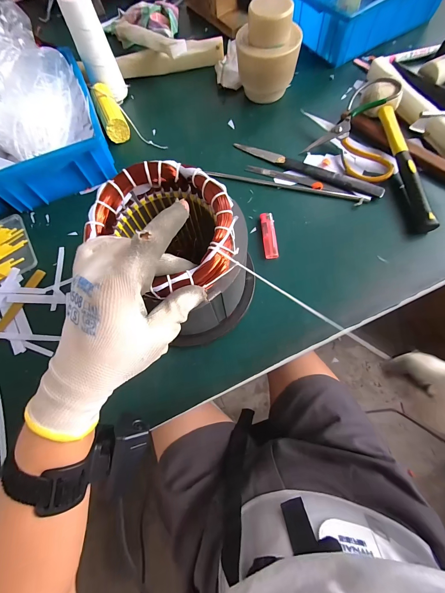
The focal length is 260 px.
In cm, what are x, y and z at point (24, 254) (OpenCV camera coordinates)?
(-33.1, -7.1, 43.2)

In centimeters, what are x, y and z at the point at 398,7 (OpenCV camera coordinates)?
(33.9, -55.6, 49.8)

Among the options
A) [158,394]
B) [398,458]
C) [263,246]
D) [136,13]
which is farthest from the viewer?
[398,458]

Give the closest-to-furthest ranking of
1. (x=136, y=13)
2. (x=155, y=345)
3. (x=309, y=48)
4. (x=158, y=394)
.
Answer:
(x=155, y=345), (x=158, y=394), (x=309, y=48), (x=136, y=13)

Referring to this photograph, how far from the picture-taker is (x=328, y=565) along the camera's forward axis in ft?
0.803

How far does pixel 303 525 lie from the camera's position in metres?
0.326

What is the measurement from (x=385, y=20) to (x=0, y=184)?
30.07 inches

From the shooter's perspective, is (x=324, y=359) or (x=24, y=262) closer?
(x=24, y=262)

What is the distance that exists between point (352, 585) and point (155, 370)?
0.276 metres

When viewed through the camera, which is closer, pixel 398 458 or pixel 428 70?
pixel 428 70

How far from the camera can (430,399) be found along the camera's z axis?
30.6 cm

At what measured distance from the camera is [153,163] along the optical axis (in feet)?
0.799

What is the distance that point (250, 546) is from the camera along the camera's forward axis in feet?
1.125

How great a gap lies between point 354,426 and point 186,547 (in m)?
0.349

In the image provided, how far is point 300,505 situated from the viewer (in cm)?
34.9

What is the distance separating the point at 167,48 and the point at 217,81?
10.9 centimetres

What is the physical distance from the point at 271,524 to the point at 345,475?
0.128m

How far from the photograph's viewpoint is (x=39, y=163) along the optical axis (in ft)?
1.331

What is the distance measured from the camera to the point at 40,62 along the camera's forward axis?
41.5cm

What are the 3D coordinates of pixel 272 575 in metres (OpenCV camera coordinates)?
(0.049, 0.275, 0.255)

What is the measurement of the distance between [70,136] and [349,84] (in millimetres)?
540

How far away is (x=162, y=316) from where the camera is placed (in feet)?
0.633

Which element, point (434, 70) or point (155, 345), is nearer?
point (155, 345)
